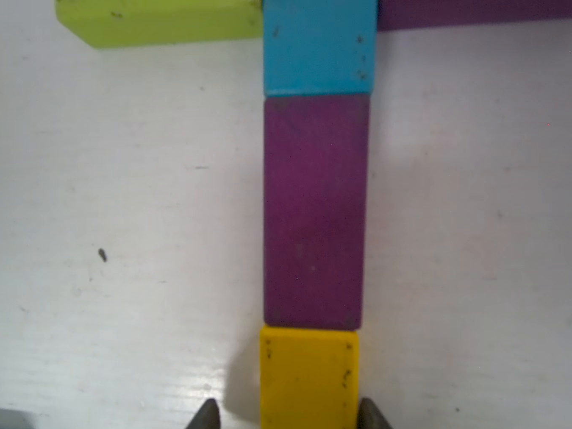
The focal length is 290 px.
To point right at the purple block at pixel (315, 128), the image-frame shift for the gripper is up.
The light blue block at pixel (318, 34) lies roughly 11 cm from the fingertips.
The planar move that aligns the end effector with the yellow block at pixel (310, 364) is 1 cm right and 2 cm up.
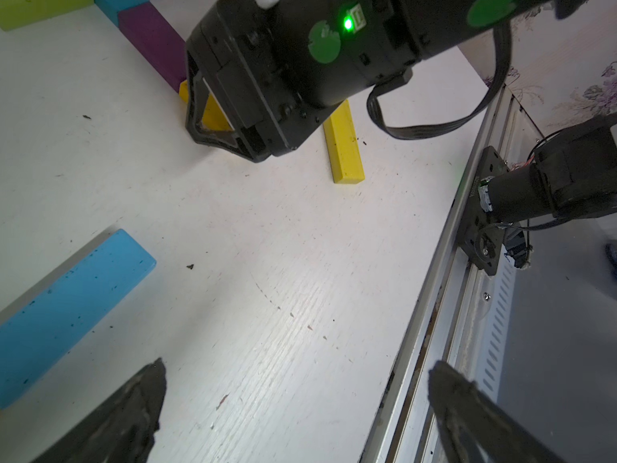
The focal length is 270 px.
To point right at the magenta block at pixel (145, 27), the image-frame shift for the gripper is up.
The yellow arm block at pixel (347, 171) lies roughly 20 cm from the fingertips.
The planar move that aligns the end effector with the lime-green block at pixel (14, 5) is 17 cm left and 13 cm up.
